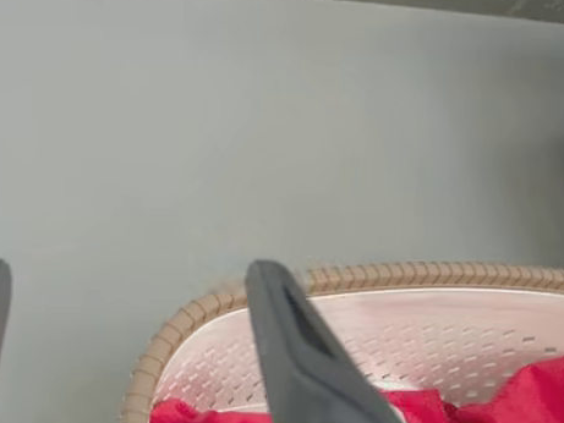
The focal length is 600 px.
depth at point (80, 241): 38.7 cm.
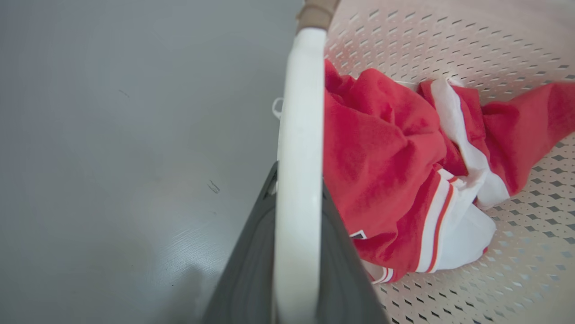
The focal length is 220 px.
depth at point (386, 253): 16.2 cm.
